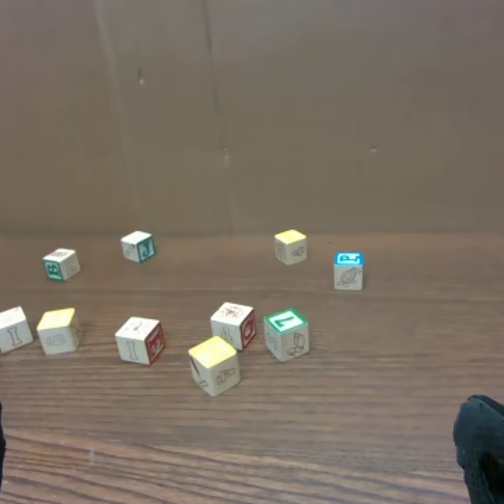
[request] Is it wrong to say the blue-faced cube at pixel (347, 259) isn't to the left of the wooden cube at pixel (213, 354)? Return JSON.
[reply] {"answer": "no"}
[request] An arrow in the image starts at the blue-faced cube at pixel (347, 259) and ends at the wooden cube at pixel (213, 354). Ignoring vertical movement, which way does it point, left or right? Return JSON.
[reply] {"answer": "left"}
